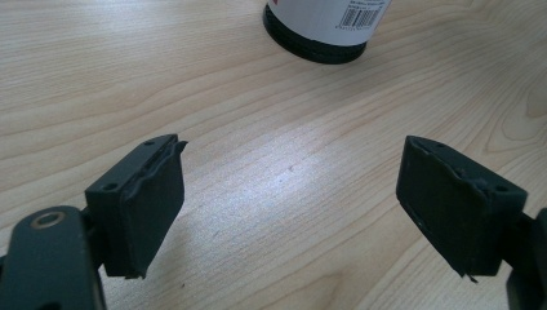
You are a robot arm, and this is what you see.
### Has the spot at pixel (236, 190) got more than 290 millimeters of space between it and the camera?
No

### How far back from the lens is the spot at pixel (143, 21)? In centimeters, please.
Approx. 18.1 centimeters

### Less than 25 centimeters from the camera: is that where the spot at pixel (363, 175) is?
Yes

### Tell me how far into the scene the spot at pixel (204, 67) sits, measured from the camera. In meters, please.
Approx. 0.172 meters

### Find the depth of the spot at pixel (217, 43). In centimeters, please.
Approx. 18.6 centimeters

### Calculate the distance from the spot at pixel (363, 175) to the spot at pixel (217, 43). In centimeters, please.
Approx. 12.6 centimeters

